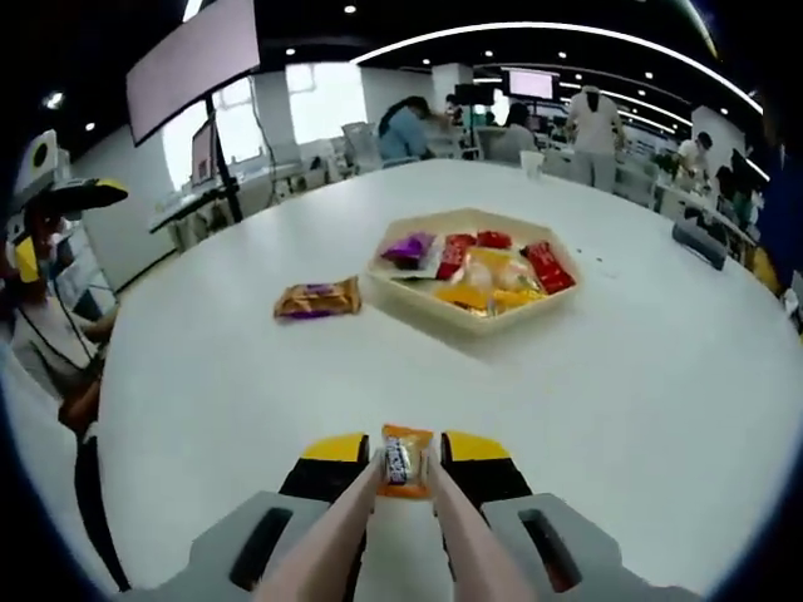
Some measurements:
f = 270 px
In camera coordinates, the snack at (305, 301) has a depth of 23 centimetres.
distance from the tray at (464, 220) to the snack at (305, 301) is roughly 22 centimetres
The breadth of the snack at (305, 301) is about 3 centimetres.
